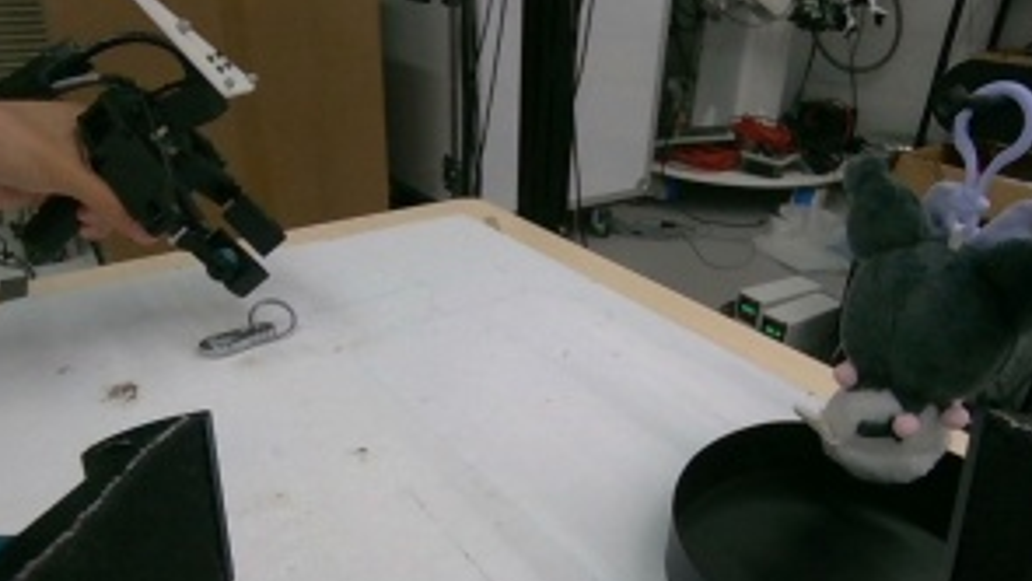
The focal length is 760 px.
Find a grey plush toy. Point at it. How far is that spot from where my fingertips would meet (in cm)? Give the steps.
Where the fingertips would meet: at (564, 452), depth ≈ 11.2 cm
Grey plush toy: at (960, 288), depth ≈ 26.9 cm
Forward = object depth − fingertip depth = 26.9 − 11.2 = 15.7 cm
Right of the fingertips ≈ 15.4 cm
Down from the fingertips ≈ -4.9 cm
Total distance = √(forward² + right² + down²) = √(15.7² + 15.4² + (-4.9)²) = 22.5 cm
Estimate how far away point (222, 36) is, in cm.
173.3
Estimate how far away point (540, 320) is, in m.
0.524
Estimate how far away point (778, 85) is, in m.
2.968
